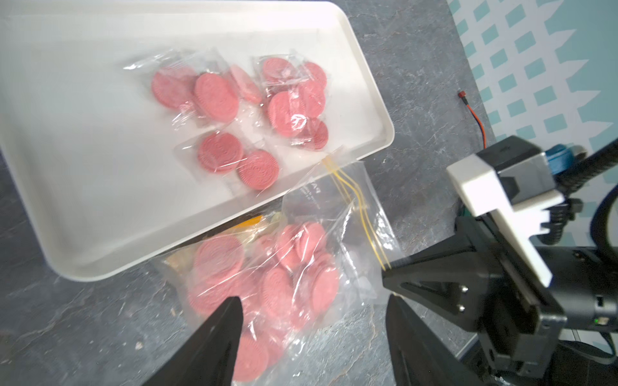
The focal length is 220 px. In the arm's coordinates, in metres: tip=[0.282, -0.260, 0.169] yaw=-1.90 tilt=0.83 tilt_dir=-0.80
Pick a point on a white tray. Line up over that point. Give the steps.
White tray: pixel (114, 201)
Where the gripper would land: (252, 275)
Error right in the picture ≈ -0.120 m
Error up in the picture ≈ 0.061 m
Picture right, in the arm's axes = (cos(yaw), sin(yaw)) = (cos(-1.90), sin(-1.90)) = (-0.323, -0.946)
Picture up, in the arm's axes = (-sin(yaw), cos(yaw)) = (0.946, -0.323)
Move = error right · picture right + error up · picture up = -0.120 · (-0.323, -0.946) + 0.061 · (0.946, -0.323) = (0.096, 0.094) m
New position = tip + move = (0.282, -0.260) + (0.096, 0.094) = (0.378, -0.166) m
Distance to move = √(0.096² + 0.094²) = 0.134 m
Lined up before moving (within 0.02 m)? 0.134 ≥ 0.02, so no
